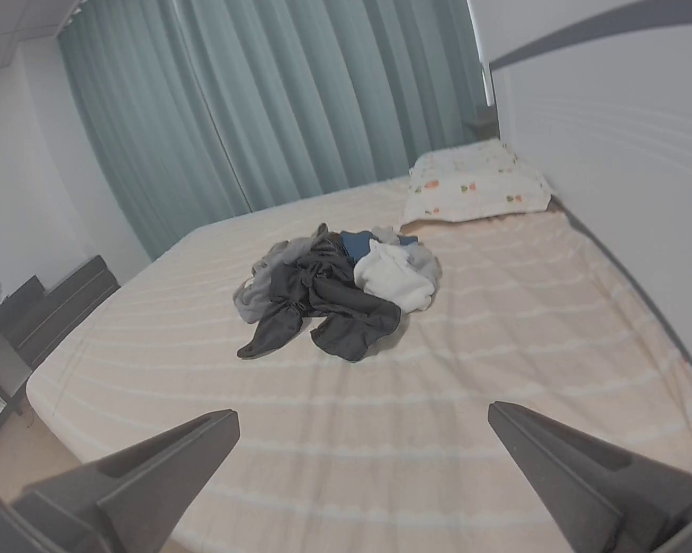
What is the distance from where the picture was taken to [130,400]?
0.507 meters

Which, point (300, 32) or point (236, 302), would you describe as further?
point (300, 32)

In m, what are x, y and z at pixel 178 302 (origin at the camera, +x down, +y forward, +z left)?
(0.089, 0.856, 0.574)

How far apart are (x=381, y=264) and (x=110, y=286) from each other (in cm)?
303.6

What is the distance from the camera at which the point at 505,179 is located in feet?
2.171

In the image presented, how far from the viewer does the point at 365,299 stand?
19.67 inches

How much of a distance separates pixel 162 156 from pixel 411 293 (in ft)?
7.858

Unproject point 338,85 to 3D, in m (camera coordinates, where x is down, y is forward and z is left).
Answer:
(-1.097, 1.386, 0.050)

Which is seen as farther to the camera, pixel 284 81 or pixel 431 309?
pixel 284 81

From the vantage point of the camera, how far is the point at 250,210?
6.593 feet

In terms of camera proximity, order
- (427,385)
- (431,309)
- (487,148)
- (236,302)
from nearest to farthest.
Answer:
(427,385), (431,309), (236,302), (487,148)

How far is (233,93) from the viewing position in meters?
1.524

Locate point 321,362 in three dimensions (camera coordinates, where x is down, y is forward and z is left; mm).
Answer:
(148, 459, 43)

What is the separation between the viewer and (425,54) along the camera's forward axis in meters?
1.202

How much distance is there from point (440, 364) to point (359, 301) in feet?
0.618

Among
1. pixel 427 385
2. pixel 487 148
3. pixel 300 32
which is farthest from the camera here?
pixel 300 32

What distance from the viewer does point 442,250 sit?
63.2 centimetres

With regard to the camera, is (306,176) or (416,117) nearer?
(416,117)

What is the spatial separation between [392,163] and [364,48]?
2.264 ft

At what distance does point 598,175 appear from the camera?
1.273ft

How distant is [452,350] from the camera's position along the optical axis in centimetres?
39.2

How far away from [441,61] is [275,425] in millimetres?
1747

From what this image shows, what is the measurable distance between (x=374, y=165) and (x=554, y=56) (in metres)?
1.257
